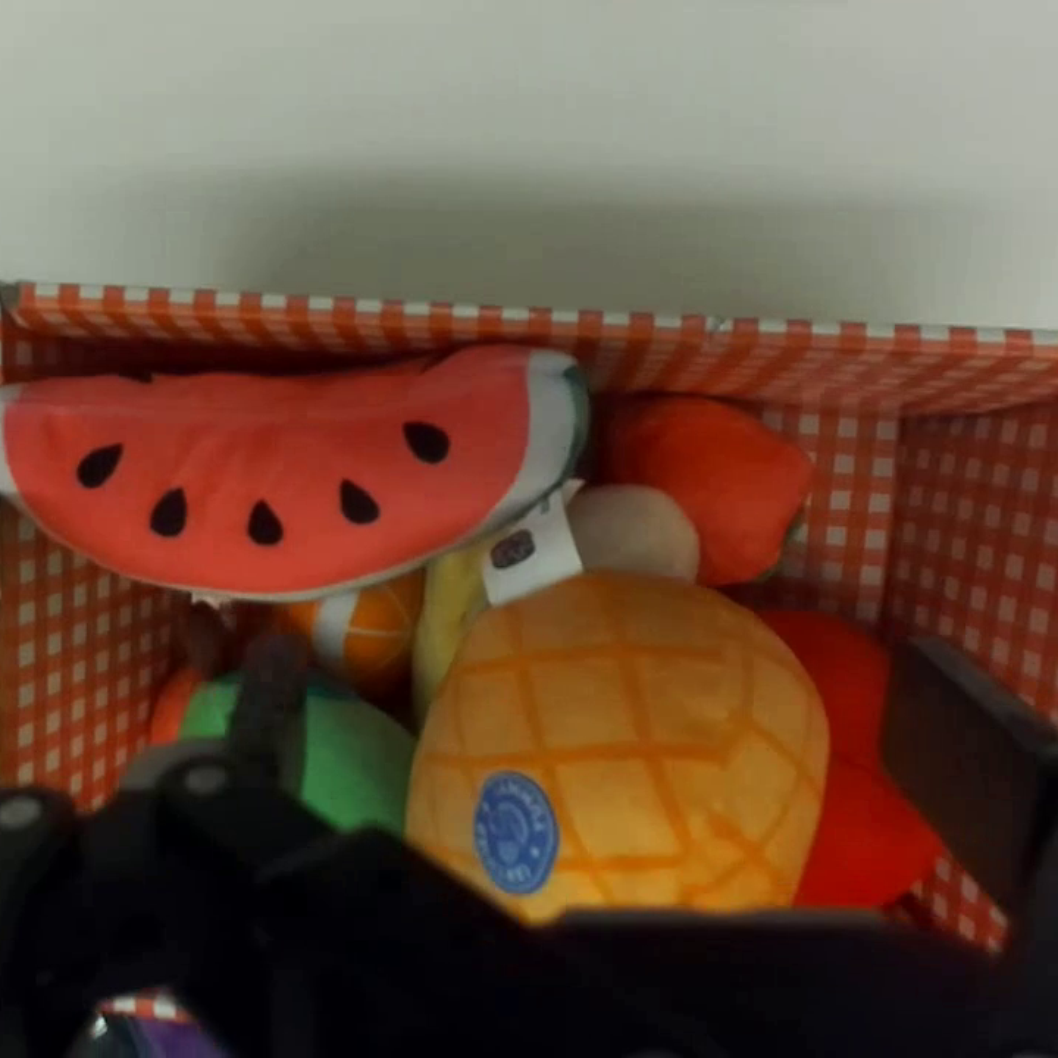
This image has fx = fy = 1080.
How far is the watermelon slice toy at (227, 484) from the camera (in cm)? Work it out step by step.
Actual size: about 12.5 cm
Edge pixels: (15, 501), (576, 458)
Size in the image = sqrt((576 - 15)^2 + (501 - 458)^2) = 563 px
Depth = focal length * actual size / size in the image = 1080 * 12.5 / 563 = 24.0 cm
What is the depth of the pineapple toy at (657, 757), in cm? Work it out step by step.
Actual size: about 7.5 cm
Edge pixels: (424, 724), (823, 781)
Size in the image = sqrt((823 - 424)^2 + (781 - 724)^2) = 403 px
Depth = focal length * actual size / size in the image = 1080 * 7.5 / 403 = 20.1 cm
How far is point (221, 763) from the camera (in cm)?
11.8
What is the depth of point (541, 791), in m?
0.189
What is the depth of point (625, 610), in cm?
20.2
